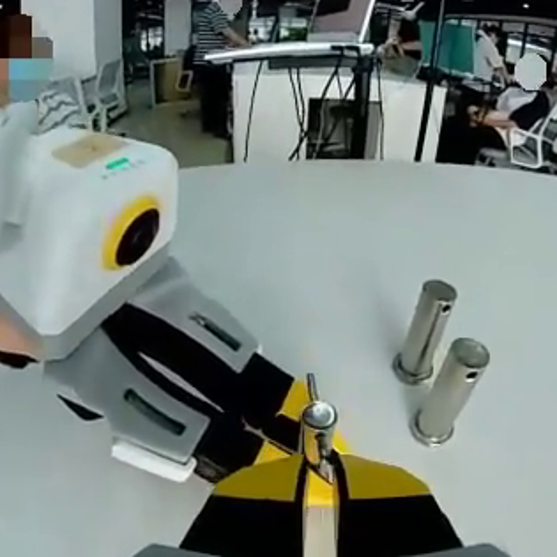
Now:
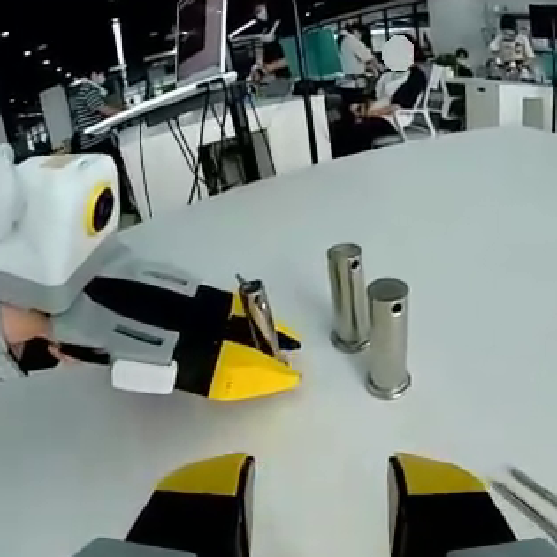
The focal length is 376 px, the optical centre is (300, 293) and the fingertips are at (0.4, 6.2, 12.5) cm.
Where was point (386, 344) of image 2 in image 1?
[448, 398]
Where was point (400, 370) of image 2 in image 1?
[447, 424]
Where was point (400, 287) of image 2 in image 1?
[482, 353]
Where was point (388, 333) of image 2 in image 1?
[453, 390]
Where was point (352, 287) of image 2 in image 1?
[434, 327]
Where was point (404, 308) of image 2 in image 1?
[477, 376]
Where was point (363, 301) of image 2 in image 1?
[441, 348]
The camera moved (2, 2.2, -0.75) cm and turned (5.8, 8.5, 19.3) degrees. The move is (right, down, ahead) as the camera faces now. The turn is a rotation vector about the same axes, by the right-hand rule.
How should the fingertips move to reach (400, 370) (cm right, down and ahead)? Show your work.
Same point in image 1: (447, 424)
Lens distortion: too large to triangulate
Estimated depth ~ 19.0 cm
Right of the camera ~ 5.3 cm
Down from the camera ~ 4.1 cm
Offset = (right, down, depth) - fingertips = (5.3, 4.1, 19.0) - (0.4, 6.2, 12.5) = (4.9, -2.1, 6.5) cm
Between the fingers? no
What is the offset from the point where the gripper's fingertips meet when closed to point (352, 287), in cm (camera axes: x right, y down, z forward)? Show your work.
Same point in image 1: (434, 327)
Lens distortion: small
Without the rotation = (434, 327) rotated by (-5.8, -8.5, -19.3) degrees = (385, 327)
Disparity in y = 327 - 287 = 40 px
Pixels from centre = 327 - 293 = 34 px
Depth = (focal length * move down - pixels from centre * move ahead) / disparity = (376 * 2.2 - 34 * (-0.75)) / 40 = (827.2 - (-25.5)) / 40 = 852.7 / 40 = 21.3 cm
Right of the camera = (x - centre x) * depth / focal length = (352 - 300) * 21.3 / 376 = 2.9 cm
Down from the camera = (y - centre y) * depth / focal length = (287 - 293) * 21.3 / 376 = -0.3 cm
Offset = (right, down, depth) - fingertips = (2.9, -0.3, 21.3) - (0.4, 6.2, 12.5) = (2.5, -6.5, 8.8) cm
Between the fingers? no
